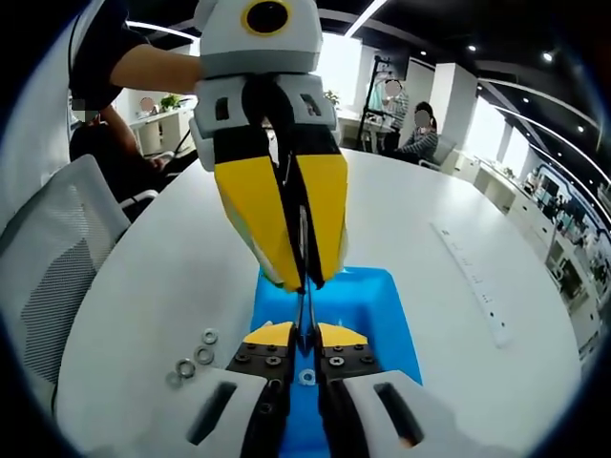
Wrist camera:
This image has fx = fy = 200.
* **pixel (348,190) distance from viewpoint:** 16.7 inches
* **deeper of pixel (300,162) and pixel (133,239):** pixel (133,239)
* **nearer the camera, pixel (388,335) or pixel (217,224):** pixel (388,335)
